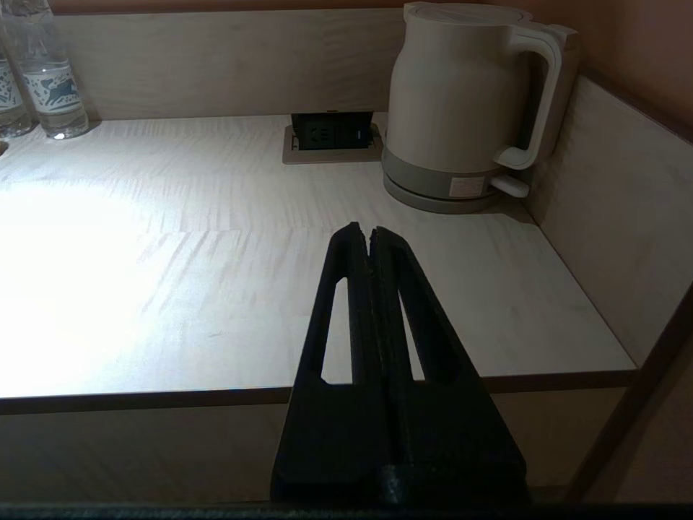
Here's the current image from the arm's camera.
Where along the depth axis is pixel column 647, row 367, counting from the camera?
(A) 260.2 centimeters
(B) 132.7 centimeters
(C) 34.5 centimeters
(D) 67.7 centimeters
(C) 34.5 centimeters
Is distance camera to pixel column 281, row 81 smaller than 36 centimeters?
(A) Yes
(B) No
(B) No
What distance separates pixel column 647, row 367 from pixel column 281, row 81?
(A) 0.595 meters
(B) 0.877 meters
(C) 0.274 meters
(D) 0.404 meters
(A) 0.595 meters
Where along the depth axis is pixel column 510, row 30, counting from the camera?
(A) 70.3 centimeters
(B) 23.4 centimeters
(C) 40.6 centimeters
(C) 40.6 centimeters
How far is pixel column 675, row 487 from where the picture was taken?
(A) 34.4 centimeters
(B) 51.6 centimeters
(A) 34.4 centimeters
